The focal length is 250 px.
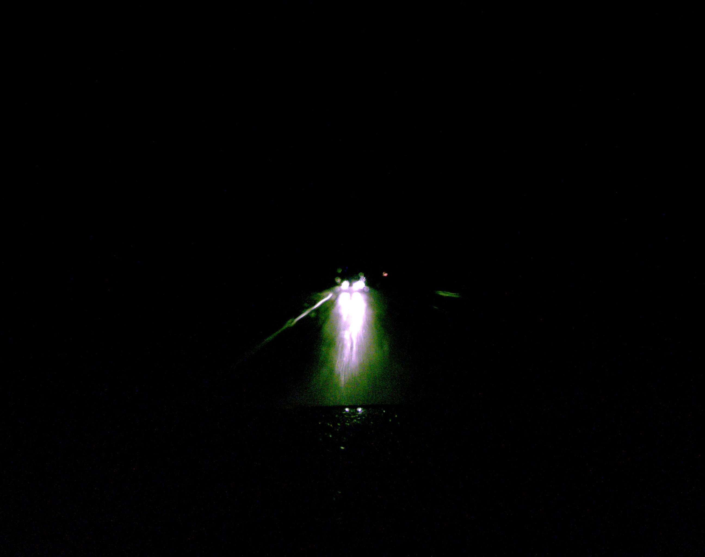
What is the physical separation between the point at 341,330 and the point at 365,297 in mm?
12930

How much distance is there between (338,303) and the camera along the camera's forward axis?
16646 millimetres

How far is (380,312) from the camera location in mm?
11689

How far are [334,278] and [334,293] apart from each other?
49962 mm

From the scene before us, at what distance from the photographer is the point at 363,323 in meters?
9.11

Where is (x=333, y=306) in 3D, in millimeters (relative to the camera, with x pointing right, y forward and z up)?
(-1286, 15399, -1537)

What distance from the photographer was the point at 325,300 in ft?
62.3

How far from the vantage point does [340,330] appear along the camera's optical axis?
800 centimetres

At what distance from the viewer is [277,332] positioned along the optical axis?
750 centimetres

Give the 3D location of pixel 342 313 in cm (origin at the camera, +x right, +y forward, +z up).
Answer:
(-58, 1220, -157)

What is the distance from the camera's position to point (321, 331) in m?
8.15

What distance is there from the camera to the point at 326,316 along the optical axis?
11409 mm

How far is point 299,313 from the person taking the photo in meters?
10.4

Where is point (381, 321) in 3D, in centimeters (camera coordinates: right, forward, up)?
(106, 945, -152)
